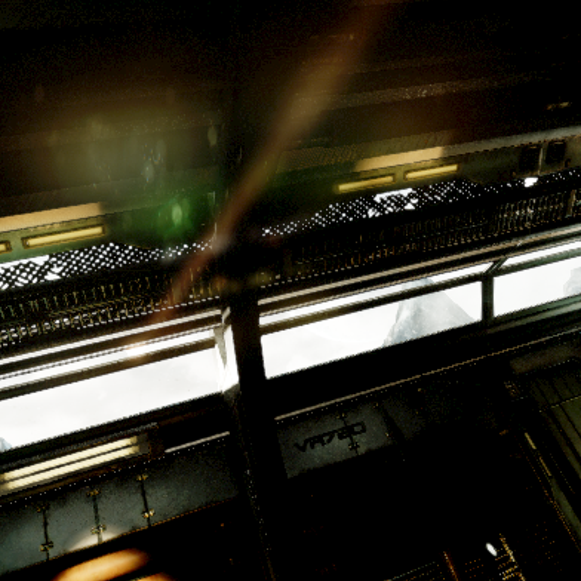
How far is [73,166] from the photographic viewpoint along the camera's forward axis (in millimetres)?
3126

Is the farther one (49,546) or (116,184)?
(49,546)

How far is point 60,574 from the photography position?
16.0ft

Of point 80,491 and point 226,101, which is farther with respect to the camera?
point 80,491

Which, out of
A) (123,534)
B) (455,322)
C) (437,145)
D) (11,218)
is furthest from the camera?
(455,322)

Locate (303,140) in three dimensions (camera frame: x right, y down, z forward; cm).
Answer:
(9, -122, 375)

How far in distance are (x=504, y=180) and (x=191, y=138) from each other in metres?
3.62

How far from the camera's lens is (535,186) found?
222 inches

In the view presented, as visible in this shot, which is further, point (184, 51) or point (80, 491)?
point (80, 491)

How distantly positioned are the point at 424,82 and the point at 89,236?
3042 mm

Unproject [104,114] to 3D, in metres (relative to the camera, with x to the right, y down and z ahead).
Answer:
(-1.26, -1.19, 3.01)

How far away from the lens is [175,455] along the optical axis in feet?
18.3

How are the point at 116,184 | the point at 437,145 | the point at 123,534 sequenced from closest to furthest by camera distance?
the point at 116,184
the point at 437,145
the point at 123,534

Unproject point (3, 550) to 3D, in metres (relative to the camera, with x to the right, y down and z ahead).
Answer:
(-2.99, 2.67, 4.80)

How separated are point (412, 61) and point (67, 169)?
9.51 feet

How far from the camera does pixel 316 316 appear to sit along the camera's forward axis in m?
5.82

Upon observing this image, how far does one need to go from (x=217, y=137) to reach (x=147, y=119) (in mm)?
559

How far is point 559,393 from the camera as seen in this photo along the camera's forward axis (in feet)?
23.2

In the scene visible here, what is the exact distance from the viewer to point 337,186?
4594 mm

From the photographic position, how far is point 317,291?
16.9 ft

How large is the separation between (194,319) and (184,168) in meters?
1.72

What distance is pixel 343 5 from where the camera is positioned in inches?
116

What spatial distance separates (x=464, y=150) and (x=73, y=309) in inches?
163
